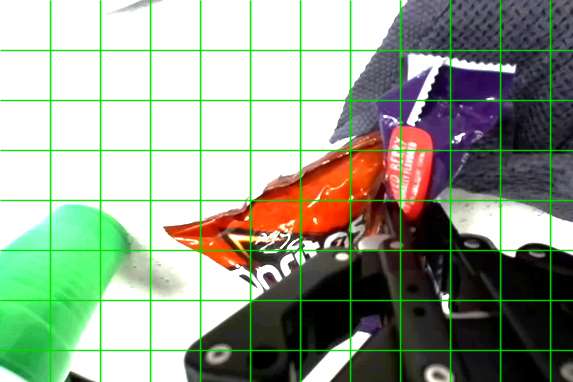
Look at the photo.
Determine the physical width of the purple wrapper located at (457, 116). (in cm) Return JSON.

{"answer_cm": 3.5}

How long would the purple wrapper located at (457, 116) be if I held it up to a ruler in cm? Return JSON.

{"answer_cm": 5.2}

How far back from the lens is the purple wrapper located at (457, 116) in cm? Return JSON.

{"answer_cm": 13.8}

